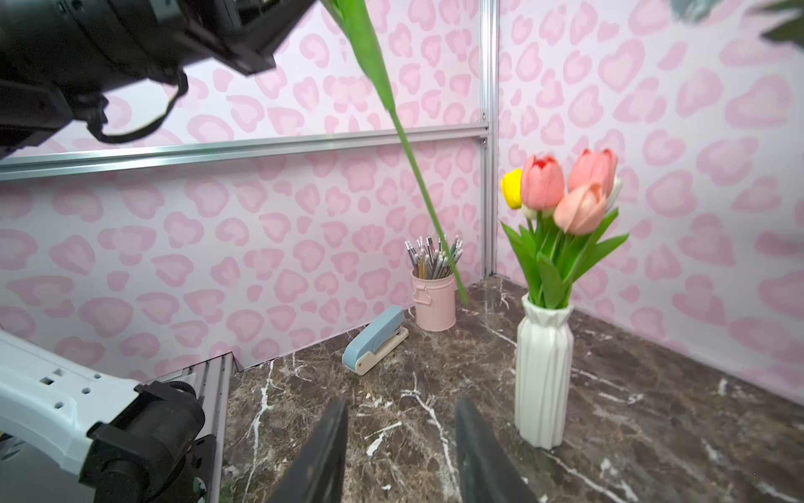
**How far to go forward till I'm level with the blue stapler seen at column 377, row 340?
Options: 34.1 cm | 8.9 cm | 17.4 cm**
34.1 cm

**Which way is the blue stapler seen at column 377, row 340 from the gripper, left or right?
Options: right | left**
left

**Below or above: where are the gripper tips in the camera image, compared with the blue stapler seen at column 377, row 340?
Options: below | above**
below

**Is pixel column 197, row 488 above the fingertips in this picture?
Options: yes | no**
no

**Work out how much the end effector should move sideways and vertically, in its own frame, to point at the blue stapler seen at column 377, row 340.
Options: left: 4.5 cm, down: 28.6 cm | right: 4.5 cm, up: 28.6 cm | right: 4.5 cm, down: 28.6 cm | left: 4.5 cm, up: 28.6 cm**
left: 4.5 cm, down: 28.6 cm

